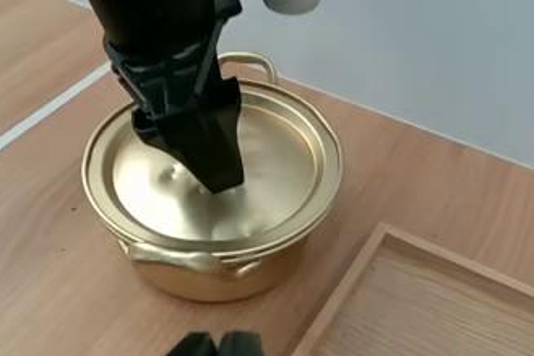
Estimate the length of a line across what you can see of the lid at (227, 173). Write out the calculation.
Real span ≈ 16.4 cm
Edges: (90, 202), (340, 150)
Span in pixels = √((340 - 90)² + (202 - 150)²) = 255 px
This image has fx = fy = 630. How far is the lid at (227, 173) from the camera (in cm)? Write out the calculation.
Depth = focal length · real span / span in pixels = 630 · 16.4 / 255 = 40.5 cm
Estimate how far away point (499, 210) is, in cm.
49.9
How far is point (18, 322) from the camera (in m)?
0.40
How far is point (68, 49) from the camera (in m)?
0.63
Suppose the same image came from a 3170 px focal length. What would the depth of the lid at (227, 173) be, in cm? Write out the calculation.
Depth = focal length · real span / span in pixels = 3170 · 16.4 / 255 = 203.9 cm
